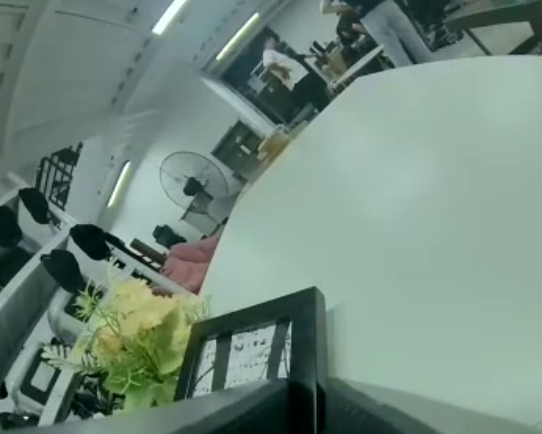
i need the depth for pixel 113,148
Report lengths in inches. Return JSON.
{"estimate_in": 163.1}

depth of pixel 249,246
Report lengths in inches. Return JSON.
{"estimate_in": 15.4}

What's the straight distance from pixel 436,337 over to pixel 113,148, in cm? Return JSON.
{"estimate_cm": 524.3}

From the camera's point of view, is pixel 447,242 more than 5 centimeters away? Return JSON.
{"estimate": true}

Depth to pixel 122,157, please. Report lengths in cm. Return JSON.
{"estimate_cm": 462.1}

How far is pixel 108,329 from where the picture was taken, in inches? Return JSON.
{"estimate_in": 7.1}

